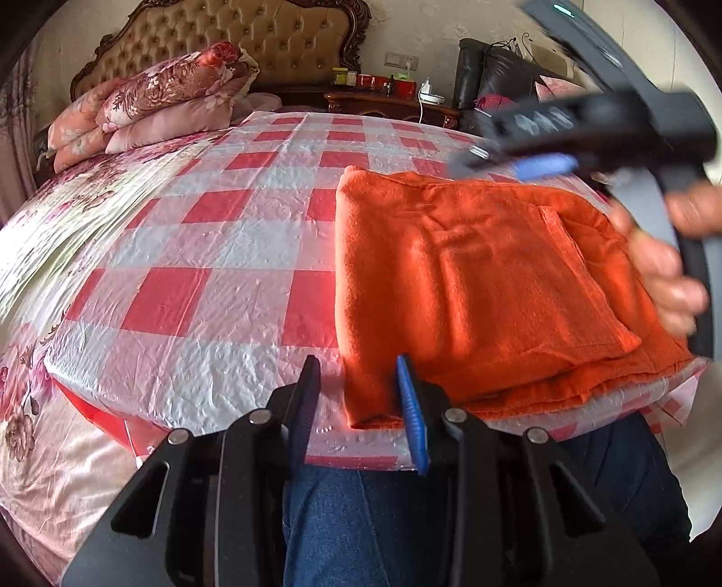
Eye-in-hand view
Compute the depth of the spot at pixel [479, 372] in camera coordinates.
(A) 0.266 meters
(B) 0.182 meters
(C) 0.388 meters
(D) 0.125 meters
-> (D)
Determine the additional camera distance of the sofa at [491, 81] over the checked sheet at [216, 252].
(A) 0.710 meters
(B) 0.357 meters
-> (A)
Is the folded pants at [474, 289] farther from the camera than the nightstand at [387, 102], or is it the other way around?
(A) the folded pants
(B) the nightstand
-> (B)
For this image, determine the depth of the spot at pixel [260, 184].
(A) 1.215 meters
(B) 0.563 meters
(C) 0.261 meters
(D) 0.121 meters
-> (C)
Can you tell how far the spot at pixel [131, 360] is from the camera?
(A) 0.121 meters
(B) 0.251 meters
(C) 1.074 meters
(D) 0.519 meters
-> (A)
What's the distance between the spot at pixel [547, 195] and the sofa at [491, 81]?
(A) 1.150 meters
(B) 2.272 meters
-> (A)
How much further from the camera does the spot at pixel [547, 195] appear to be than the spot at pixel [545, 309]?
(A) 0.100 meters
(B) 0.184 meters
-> (A)
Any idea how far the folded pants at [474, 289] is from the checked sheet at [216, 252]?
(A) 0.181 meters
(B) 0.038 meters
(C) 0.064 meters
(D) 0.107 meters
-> (A)
